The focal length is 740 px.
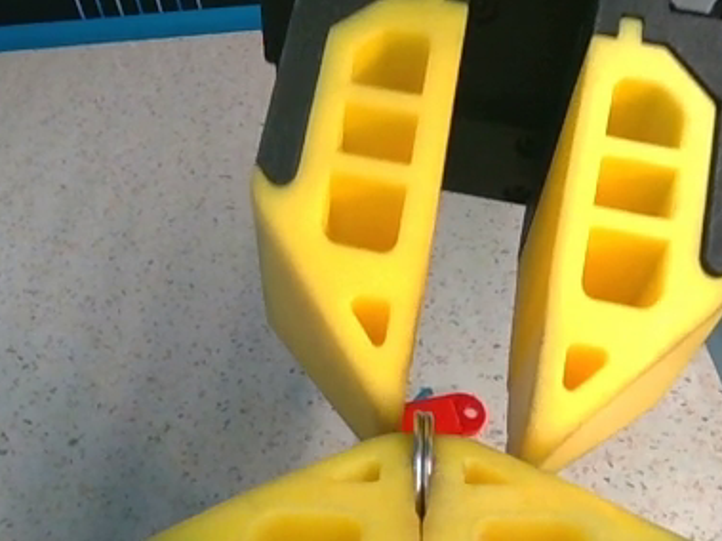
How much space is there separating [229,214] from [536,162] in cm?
31.6

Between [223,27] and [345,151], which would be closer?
[345,151]

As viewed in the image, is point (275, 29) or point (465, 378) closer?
point (275, 29)

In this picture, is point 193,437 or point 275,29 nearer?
point 275,29

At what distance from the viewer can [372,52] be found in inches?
4.29

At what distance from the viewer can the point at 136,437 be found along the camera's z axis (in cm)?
34.3

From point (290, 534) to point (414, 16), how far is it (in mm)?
73

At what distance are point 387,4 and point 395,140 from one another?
0.021m

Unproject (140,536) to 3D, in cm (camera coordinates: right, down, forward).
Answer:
(-8.7, 10.5, 30.9)

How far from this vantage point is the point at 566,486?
0.255 ft

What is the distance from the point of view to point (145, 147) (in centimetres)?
50.9

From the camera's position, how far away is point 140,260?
428 mm

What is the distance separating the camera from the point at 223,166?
48.5cm

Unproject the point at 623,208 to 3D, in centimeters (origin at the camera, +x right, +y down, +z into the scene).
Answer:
(3.8, -0.9, 10.5)

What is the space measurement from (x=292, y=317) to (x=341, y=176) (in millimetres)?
21

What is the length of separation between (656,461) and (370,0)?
0.835 feet

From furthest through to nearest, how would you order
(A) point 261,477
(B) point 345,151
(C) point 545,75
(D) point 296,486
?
1. (A) point 261,477
2. (C) point 545,75
3. (B) point 345,151
4. (D) point 296,486

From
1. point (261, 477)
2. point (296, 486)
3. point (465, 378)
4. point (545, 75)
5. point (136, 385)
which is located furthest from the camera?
point (136, 385)

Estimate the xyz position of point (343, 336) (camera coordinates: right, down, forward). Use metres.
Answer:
(-0.002, 0.008, 0.096)

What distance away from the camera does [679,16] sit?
0.347 ft

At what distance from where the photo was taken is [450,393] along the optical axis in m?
0.338

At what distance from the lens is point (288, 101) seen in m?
0.105
